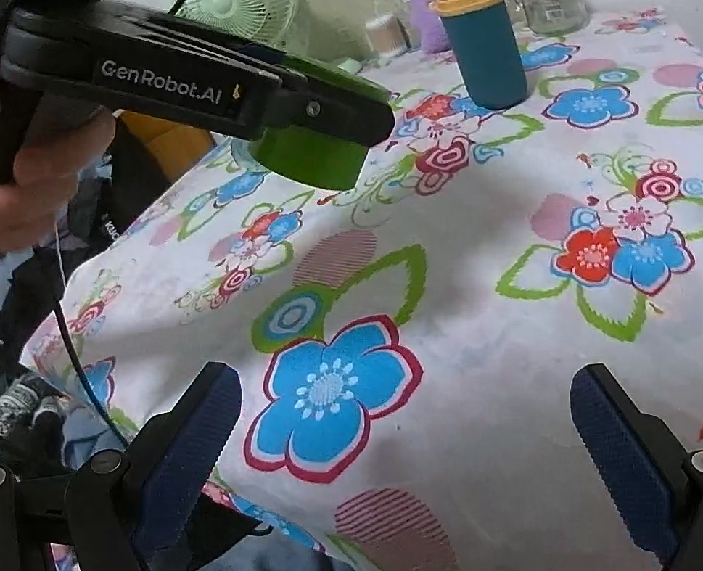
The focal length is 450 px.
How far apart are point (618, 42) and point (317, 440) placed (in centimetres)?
50.0

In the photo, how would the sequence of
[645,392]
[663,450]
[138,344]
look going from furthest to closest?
1. [138,344]
2. [645,392]
3. [663,450]

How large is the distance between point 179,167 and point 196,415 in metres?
1.232

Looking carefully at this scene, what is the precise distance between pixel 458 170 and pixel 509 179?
0.149ft

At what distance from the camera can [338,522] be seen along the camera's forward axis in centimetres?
16.1

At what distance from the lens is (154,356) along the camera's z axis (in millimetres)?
298

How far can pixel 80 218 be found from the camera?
110.2 centimetres

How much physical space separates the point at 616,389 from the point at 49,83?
6.22 inches

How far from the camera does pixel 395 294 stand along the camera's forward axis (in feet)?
0.776

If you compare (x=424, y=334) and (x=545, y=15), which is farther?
(x=545, y=15)

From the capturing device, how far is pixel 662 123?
240 mm

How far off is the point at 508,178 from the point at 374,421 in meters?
0.181

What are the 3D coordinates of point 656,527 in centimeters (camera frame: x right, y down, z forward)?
(5.3, 4.6, 5.9)

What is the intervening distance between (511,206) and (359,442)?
0.160 meters

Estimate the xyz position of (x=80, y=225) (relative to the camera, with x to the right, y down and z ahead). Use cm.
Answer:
(-78.6, -15.2, 110.8)

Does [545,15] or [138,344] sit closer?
[138,344]

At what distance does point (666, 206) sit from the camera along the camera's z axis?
188 millimetres

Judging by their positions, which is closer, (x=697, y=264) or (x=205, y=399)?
(x=205, y=399)

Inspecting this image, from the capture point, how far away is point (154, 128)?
3.615 feet

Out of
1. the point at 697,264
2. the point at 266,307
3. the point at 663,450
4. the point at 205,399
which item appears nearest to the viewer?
the point at 663,450

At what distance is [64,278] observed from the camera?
1.047 m

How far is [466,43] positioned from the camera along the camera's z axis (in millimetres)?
330

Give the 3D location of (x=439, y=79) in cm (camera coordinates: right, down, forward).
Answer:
(10.3, -24.9, 49.3)
